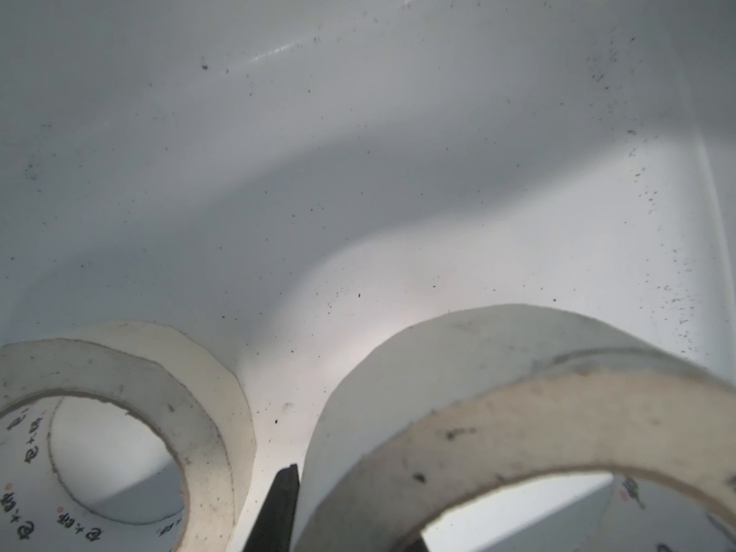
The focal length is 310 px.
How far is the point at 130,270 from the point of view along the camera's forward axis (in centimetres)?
13.1

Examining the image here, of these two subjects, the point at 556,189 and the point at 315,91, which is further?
the point at 556,189

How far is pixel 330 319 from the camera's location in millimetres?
147

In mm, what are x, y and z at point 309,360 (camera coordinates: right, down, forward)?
(-29, 39, 147)

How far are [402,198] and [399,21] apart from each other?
0.07 m

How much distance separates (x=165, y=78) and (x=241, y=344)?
0.11 m

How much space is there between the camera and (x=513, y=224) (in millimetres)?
156

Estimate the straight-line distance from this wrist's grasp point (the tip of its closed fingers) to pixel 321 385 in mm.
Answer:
59

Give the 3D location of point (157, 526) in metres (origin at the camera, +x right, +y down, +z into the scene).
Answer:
(-0.104, 0.116, 0.140)

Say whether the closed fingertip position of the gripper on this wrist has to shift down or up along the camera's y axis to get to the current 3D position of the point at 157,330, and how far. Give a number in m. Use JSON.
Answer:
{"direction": "up", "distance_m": 0.031}

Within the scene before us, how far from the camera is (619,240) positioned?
166 millimetres

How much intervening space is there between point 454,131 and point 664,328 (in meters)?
0.15

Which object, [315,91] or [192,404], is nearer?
[192,404]

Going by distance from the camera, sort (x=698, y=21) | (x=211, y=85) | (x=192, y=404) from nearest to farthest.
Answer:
1. (x=192, y=404)
2. (x=211, y=85)
3. (x=698, y=21)

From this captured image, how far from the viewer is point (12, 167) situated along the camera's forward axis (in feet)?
0.39

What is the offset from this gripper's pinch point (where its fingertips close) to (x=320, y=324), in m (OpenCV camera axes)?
(-0.016, -0.032, 0.054)

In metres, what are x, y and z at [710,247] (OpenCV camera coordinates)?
(0.175, -0.013, 0.173)

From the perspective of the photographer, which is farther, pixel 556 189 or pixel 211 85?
pixel 556 189

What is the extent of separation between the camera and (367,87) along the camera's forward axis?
5.49 inches

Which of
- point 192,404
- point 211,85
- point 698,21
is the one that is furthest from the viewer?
point 698,21

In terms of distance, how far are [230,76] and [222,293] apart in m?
0.09

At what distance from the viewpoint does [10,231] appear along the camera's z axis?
122 millimetres

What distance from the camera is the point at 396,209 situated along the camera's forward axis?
0.15 meters

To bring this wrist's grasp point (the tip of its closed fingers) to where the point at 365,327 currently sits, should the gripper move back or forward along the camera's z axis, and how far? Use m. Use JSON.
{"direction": "forward", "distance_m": 0.057}

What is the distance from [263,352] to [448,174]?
11.7 centimetres

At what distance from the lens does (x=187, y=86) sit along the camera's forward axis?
127mm

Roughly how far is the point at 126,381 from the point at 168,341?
0.090ft
